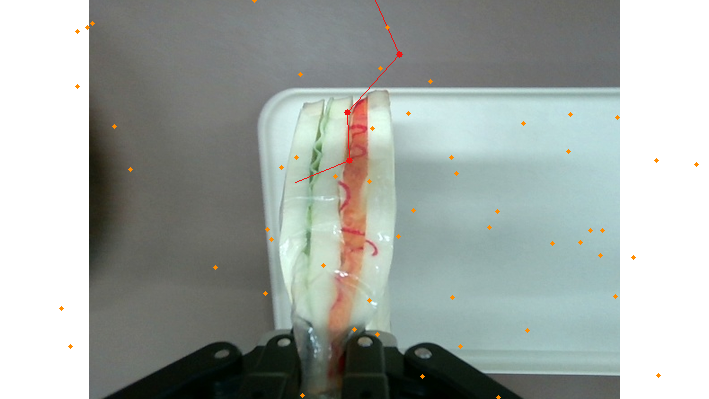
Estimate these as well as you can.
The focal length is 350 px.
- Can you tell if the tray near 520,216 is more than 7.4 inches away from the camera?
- Yes.
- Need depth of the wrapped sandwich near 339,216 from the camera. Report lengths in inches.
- Approx. 5.8 inches.
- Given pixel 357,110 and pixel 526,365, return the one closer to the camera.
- Pixel 357,110.
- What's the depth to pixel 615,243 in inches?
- Approx. 12.1 inches.
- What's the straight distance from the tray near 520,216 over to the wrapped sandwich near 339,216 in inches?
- Approx. 8.6 inches.
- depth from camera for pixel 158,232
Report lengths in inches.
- Approx. 12.8 inches.
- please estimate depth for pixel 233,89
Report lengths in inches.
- Approx. 11.3 inches.
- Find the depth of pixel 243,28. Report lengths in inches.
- Approx. 10.8 inches.
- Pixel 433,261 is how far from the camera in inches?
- Approx. 12.6 inches.
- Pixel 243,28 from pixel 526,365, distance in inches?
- Approx. 15.9 inches.
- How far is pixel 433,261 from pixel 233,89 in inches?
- Approx. 9.0 inches.
